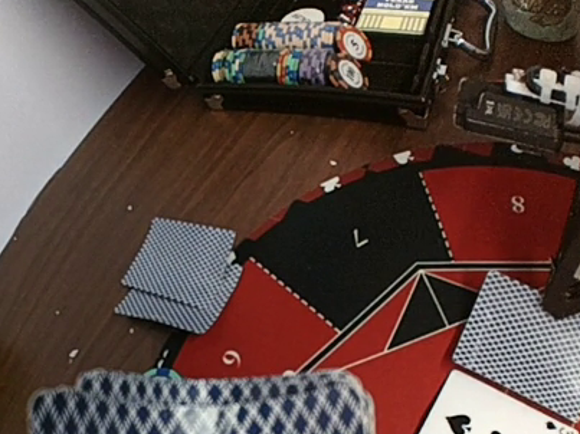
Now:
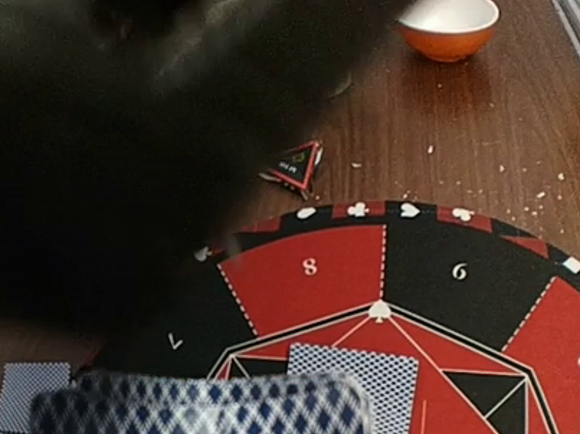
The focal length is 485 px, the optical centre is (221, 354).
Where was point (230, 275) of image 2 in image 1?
[432, 187]
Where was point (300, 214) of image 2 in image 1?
[514, 148]
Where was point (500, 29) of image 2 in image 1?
out of view
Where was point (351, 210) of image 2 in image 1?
[567, 161]
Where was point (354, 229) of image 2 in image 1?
[568, 181]
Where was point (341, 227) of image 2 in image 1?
[556, 175]
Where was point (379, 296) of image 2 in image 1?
out of view
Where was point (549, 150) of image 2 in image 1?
out of view
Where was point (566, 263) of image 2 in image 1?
out of view
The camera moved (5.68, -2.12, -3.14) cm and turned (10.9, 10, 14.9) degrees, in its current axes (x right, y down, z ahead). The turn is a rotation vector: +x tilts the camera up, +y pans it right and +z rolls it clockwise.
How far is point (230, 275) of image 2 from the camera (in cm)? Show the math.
In image 1: (432, 187)
Lens distortion: too large to triangulate
Depth ~ 37.2 cm
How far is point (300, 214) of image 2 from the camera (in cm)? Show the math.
In image 1: (514, 148)
Lens distortion: too large to triangulate
Depth ~ 37.6 cm
